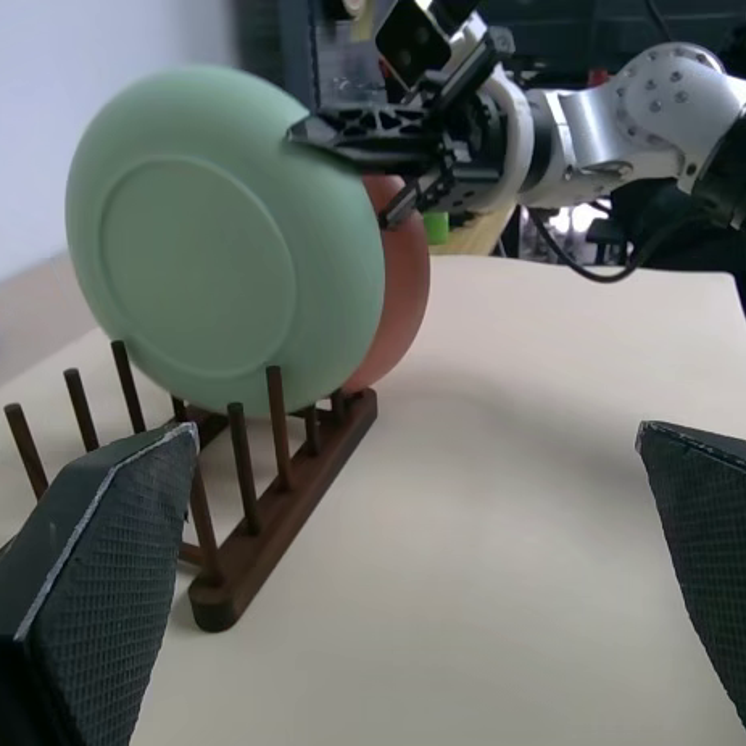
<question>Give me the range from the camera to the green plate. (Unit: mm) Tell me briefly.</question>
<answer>The camera is separated from the green plate by 296 mm.</answer>
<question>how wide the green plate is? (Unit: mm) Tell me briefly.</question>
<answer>To fit around the green plate, the fingers should spread 172 mm.</answer>
